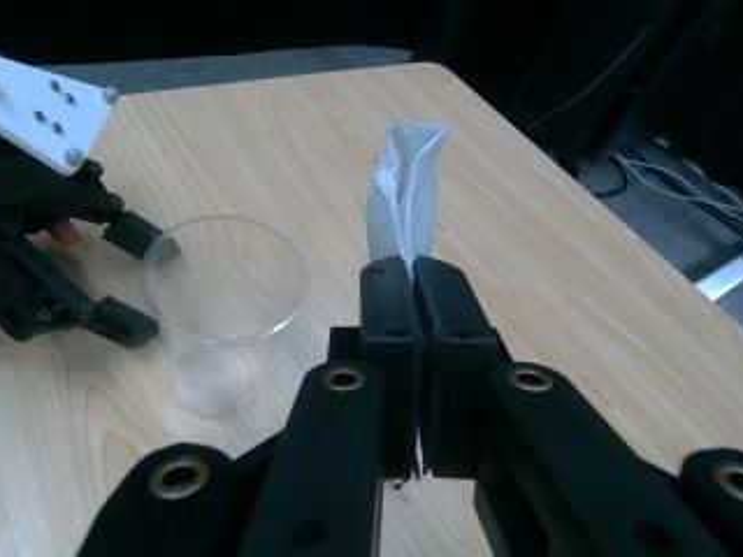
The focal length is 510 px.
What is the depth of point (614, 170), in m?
1.735
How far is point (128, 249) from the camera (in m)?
0.302
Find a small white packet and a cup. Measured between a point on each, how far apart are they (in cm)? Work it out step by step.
Small white packet: at (400, 214), depth ≈ 12.4 cm
Cup: at (221, 265), depth ≈ 25.5 cm
Offset in the image plane ≈ 7.9 cm
Depth offset = 25.5 - 12.4 = 13.1 cm
Distance = √(offset in the image plane² + depth offset²) = √(7.9² + 13.1²) = 15.3 cm
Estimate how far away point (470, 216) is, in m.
0.432
